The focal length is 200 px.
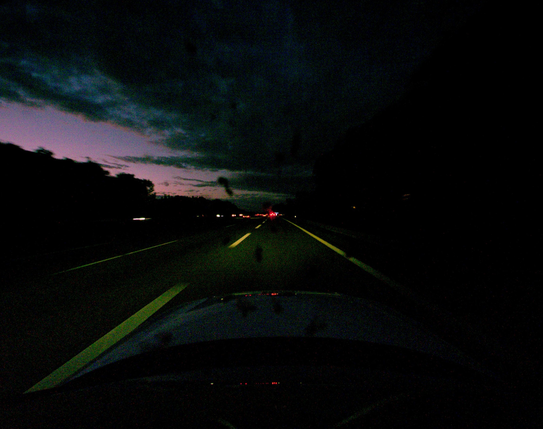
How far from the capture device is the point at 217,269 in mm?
5676

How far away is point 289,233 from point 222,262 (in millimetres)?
9549

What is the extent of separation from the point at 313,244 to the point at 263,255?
3.34 metres

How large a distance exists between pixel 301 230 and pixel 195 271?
42.4 feet

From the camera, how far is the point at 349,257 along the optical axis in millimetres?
6789

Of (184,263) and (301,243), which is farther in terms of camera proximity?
(301,243)

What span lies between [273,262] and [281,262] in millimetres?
248

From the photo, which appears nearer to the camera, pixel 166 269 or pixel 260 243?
pixel 166 269

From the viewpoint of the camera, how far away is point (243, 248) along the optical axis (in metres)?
9.08

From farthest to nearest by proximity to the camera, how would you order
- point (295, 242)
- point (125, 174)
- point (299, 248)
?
point (125, 174), point (295, 242), point (299, 248)

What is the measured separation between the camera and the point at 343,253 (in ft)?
25.1

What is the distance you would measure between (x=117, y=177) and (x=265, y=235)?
6724 cm

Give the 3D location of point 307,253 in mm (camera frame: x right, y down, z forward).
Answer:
(1179, 1500, 7574)

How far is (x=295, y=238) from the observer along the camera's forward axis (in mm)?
12422

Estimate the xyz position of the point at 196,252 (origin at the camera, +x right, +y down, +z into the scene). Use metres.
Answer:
(-3.18, 1.56, 8.20)

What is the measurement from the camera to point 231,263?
6380 mm

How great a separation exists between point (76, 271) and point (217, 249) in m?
4.40

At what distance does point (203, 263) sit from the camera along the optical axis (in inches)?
250

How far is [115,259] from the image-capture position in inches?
276

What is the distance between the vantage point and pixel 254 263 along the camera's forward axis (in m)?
6.24

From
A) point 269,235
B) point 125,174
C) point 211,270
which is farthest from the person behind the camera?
point 125,174

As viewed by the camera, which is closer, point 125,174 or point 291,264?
point 291,264

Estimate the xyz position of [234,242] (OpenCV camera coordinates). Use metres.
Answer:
(-2.19, 1.55, 10.99)
